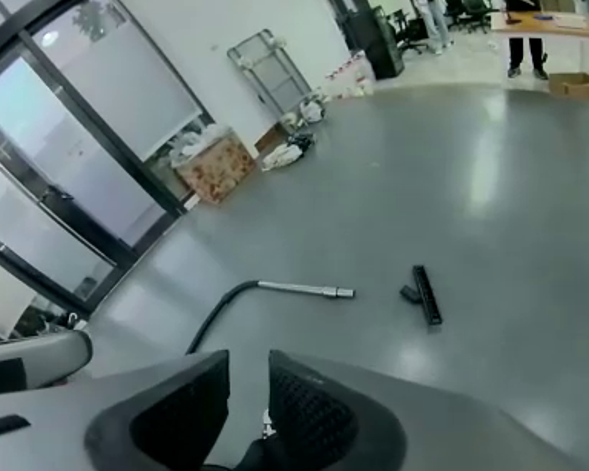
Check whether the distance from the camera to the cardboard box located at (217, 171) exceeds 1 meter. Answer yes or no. Yes
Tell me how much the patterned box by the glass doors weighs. Can't tell from the photo.
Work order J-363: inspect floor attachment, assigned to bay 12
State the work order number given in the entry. The work order number is J-363.
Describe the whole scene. The view looks out over a wide, shiny indoor floor, with dark gripper jaws along the bottom edge. A hose-like object with a metallic end and a black brush-like piece lie on the floor. Glass doors and a patterned box are on the left, while chairs, a desk and people's legs appear in the background.
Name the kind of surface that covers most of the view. A smooth grey floor.
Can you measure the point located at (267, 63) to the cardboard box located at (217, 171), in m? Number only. 1.36
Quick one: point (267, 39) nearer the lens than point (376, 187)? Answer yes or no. No
